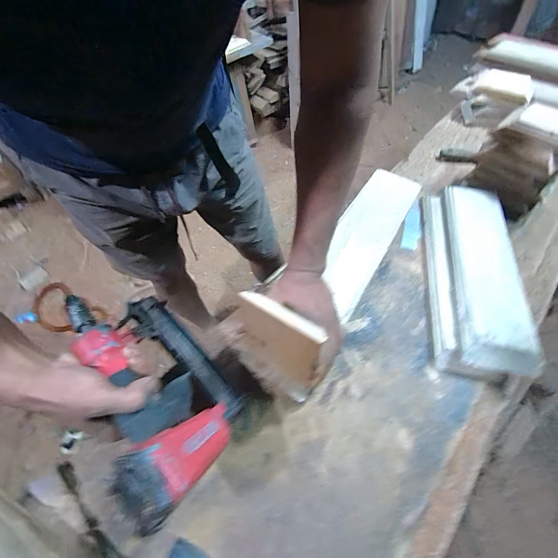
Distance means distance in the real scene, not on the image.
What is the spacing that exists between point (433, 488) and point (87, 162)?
64.9 cm

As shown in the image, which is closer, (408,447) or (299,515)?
(299,515)

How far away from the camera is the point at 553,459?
44.70 inches

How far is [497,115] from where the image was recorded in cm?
77.0

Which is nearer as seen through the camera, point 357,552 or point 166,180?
point 357,552

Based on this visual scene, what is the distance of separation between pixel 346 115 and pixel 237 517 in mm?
482

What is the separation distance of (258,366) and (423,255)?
387 millimetres

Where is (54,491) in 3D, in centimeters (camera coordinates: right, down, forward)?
(-26.3, 24.9, 35.5)

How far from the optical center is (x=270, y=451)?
1.275 feet

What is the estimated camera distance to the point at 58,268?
4.760 feet

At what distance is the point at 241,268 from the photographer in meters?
1.318

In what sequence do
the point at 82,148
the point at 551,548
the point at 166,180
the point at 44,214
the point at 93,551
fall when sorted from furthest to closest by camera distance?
the point at 44,214 > the point at 551,548 > the point at 166,180 > the point at 82,148 > the point at 93,551

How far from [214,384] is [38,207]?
1.820 metres

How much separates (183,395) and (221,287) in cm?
97.8

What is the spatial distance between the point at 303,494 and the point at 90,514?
249 mm

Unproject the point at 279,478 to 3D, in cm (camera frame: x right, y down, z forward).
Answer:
(0.2, 25.0, 37.4)

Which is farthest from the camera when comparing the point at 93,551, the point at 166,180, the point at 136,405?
the point at 166,180

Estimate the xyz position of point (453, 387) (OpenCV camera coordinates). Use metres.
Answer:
(0.259, 0.159, 0.431)

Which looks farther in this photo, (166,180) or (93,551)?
(166,180)

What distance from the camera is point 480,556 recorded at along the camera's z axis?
3.356 ft

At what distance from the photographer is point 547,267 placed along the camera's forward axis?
0.577m

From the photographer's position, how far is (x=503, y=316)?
433 millimetres

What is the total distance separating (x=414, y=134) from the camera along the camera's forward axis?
1990 millimetres
